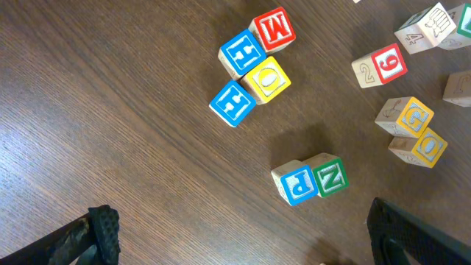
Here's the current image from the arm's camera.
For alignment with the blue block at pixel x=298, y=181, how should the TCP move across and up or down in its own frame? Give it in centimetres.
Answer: right by 5.7 centimetres and down by 6.3 centimetres
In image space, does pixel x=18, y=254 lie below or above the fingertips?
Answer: below
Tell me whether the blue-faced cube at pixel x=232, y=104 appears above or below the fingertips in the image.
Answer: above
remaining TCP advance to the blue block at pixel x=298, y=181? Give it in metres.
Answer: 0.105 metres
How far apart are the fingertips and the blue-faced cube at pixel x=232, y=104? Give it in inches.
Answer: 4.9 inches
